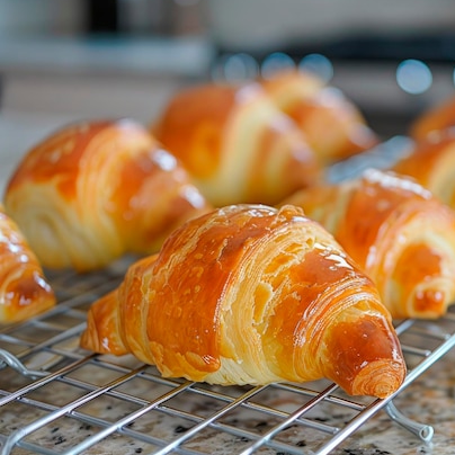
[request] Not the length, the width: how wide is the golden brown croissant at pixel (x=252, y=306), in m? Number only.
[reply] 0.071
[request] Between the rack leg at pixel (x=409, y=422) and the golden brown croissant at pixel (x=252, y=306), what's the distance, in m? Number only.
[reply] 0.079
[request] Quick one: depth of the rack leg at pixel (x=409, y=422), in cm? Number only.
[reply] 52.8
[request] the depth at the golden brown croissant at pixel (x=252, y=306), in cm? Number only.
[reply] 51.4
